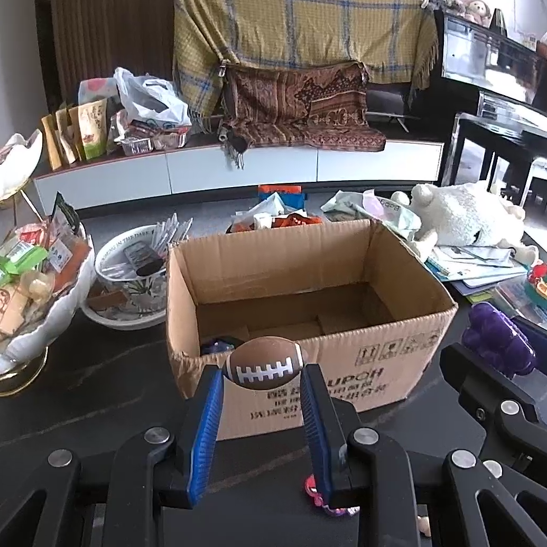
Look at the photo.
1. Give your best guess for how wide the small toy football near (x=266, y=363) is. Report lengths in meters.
Approximately 0.020 meters.
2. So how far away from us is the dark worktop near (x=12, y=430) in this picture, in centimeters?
Approximately 30.1 centimeters.
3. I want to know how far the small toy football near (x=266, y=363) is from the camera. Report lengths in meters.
Approximately 0.117 meters.
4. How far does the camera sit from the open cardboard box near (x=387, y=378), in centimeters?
Approximately 28.2 centimeters.
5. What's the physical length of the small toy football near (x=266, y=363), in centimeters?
Approximately 2.9 centimeters.
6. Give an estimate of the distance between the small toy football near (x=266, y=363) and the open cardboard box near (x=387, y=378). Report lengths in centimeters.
Approximately 21.0 centimeters.
